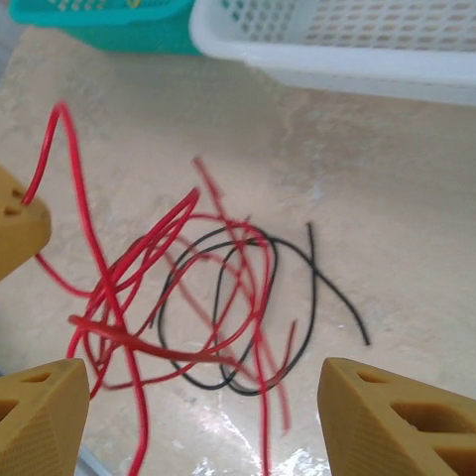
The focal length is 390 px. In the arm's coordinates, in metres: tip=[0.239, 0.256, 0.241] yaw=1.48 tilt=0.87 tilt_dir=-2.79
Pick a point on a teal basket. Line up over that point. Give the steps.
Teal basket: pixel (145, 25)
Going straight down, the gripper lands at: (345, 363)
Offset right in the picture ≈ -0.122 m
Offset up in the picture ≈ 0.277 m
Picture right, in the arm's axes = (cos(yaw), sin(yaw)) = (cos(1.48), sin(1.48)) = (0.091, 0.996)
Picture up, in the arm's axes = (-sin(yaw), cos(yaw)) = (-0.996, 0.091)
Move = offset right · picture right + offset up · picture up = -0.122 · (0.091, 0.996) + 0.277 · (-0.996, 0.091) = (-0.287, -0.096) m
New position = tip + move = (0.239, 0.256) + (-0.287, -0.096) = (-0.048, 0.160) m
Distance to move = √((-0.287)² + (-0.096)²) = 0.303 m
Lined up to begin with (within 0.02 m)? 0.303 ≥ 0.02, so no
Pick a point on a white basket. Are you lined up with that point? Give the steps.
White basket: pixel (464, 64)
Going straight down, the gripper lands at: (345, 363)
Offset right in the picture ≈ 0.089 m
Offset up in the picture ≈ 0.147 m
Picture right, in the arm's axes = (cos(yaw), sin(yaw)) = (cos(1.48), sin(1.48)) = (0.091, 0.996)
Picture up, in the arm's axes = (-sin(yaw), cos(yaw)) = (-0.996, 0.091)
Move = offset right · picture right + offset up · picture up = 0.089 · (0.091, 0.996) + 0.147 · (-0.996, 0.091) = (-0.138, 0.102) m
New position = tip + move = (0.239, 0.256) + (-0.138, 0.102) = (0.101, 0.358) m
Distance to move = √((-0.138)² + 0.102²) = 0.172 m
Lined up (within 0.02 m)? 0.172 ≥ 0.02, so no
